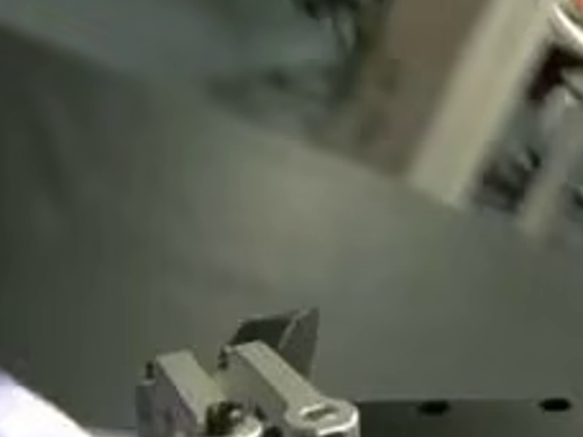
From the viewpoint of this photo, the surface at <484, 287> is 57.9 cm away.
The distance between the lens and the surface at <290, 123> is 251.4 cm.
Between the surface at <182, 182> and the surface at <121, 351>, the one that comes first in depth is the surface at <121, 351>.
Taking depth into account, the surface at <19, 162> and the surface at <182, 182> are 9.5 cm apart.
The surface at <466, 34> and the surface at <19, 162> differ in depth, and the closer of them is the surface at <19, 162>.
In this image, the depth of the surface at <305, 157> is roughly 62.8 cm.
